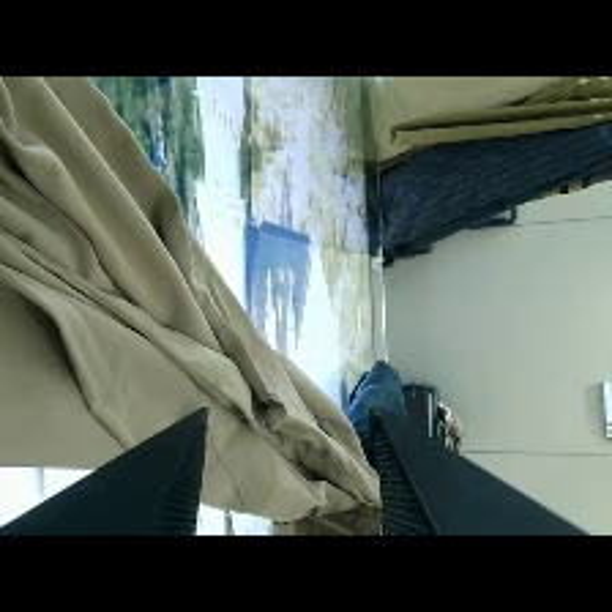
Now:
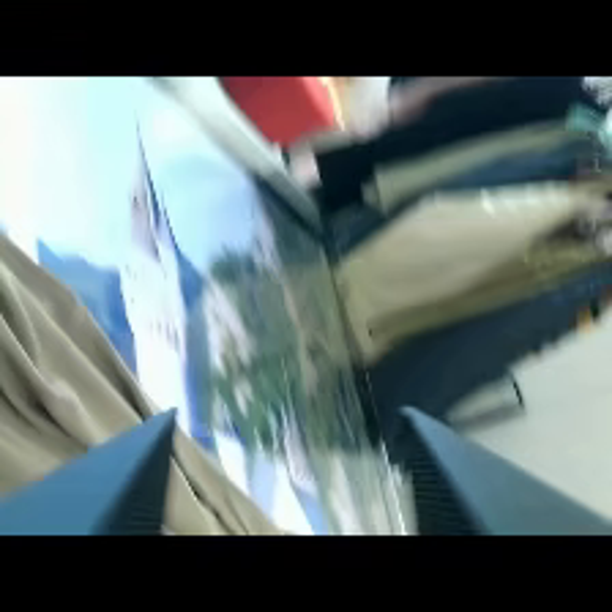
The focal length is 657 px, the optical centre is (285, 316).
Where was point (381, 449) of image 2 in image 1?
[371, 257]
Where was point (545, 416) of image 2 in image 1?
[526, 231]
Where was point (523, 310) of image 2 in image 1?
[558, 139]
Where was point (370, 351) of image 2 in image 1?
[380, 151]
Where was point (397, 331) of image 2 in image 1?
[414, 137]
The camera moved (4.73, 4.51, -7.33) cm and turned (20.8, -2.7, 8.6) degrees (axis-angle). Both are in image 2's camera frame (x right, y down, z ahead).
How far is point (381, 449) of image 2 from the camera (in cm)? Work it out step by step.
In image 1: (371, 257)
Lens distortion: small
With the camera's turn undone = (371, 257) rotated by (-20.8, 2.7, -8.6) degrees = (414, 484)
Disparity in y = 484 - 449 = 35 px
Pixels from centre = 484 - 316 = 168 px
Depth = (focal length * move down - pixels from centre * move ahead) / disparity = (657 * 4.51 - 168 * (-7.33)) / 35 = (2963.07 - (-1231.44)) / 35 = 4194.51 / 35 = 119.8 cm
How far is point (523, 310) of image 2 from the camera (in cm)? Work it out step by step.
In image 1: (558, 139)
Lens distortion: small
With the camera's turn undone = (558, 139) rotated by (-20.8, 2.7, -8.6) degrees = (572, 340)
Disparity in x = 572 - 523 = 49 px
Pixels from centre = 572 - 285 = 287 px
Depth = (focal length * move right - pixels from centre * move ahead) / disparity = (657 * 4.73 - 287 * (-7.33)) / 49 = (3107.61 - (-2103.71)) / 49 = 5211.32 / 49 = 106.4 cm
